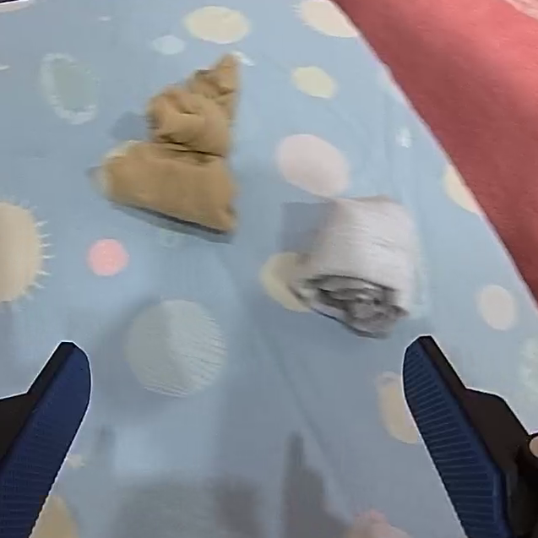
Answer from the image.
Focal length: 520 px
- Rotate this image 180 degrees: would the crumpled tan sock located at (185, 156) then appear higher than the rolled white-and-grey sock located at (361, 268)?
- no
- If the image is rotated 180 degrees, which side of the rolled white-and-grey sock located at (361, 268) does the crumpled tan sock located at (185, 156) end up on: right or left?
- right
- If you cut the photo vertically between the crumpled tan sock located at (185, 156) and the rolled white-and-grey sock located at (361, 268), would the rolled white-and-grey sock located at (361, 268) be on the right-hand piece?
- yes
